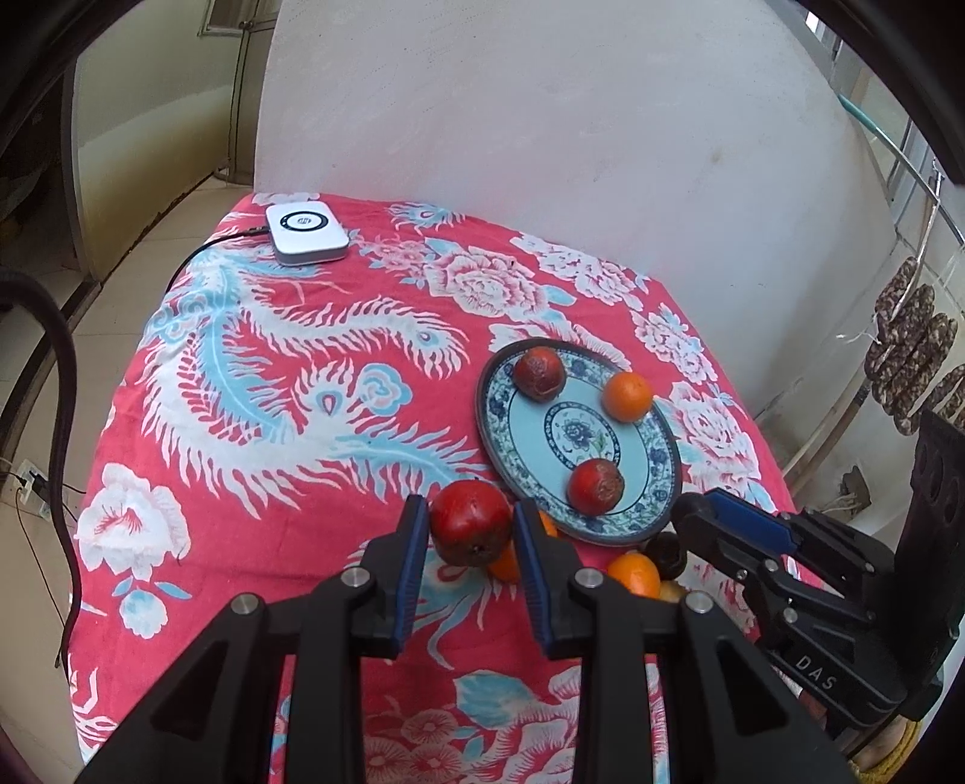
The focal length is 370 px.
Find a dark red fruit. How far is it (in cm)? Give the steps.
Position in the image: (537, 371)
Opposite edges: (522, 355), (558, 392)
Size in the image = sqrt((558 - 522)^2 + (392 - 355)^2) = 52 px
Real size ≈ 3.1 cm
Distance = focal length * real size / size in the image = 370 * 3.1 / 52 = 22.1 cm
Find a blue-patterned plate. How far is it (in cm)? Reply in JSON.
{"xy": [534, 445], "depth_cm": 20.7}
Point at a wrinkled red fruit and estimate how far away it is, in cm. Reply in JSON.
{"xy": [470, 518], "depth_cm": 11.7}
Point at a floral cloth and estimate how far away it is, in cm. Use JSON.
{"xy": [283, 406], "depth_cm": 17.4}
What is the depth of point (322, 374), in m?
0.194
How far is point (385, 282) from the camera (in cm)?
26.2
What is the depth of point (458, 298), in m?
0.273
